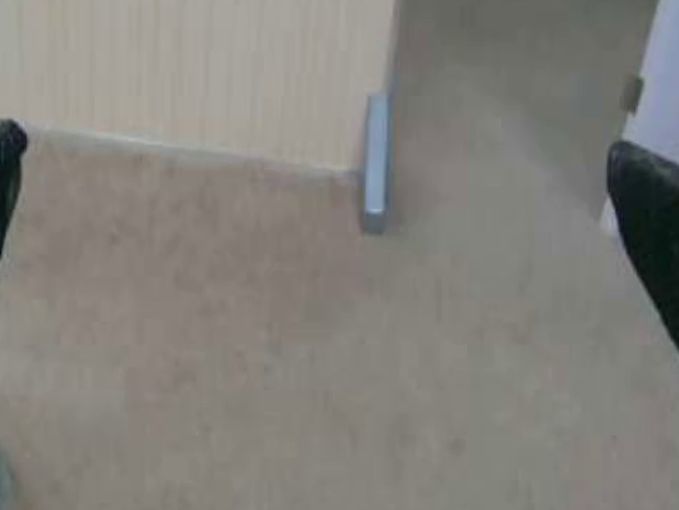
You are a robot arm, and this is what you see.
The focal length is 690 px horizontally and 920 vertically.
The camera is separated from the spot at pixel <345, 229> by 102.0 cm.
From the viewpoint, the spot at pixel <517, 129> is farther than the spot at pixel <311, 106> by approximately 29.9 cm.
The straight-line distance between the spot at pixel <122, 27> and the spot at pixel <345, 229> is 40.9 cm.
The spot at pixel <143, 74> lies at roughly 104.1 cm from the camera.
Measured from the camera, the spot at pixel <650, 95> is 105.0 cm away.
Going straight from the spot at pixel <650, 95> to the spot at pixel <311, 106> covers 49.9 cm.
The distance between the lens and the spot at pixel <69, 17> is 99.8 cm.
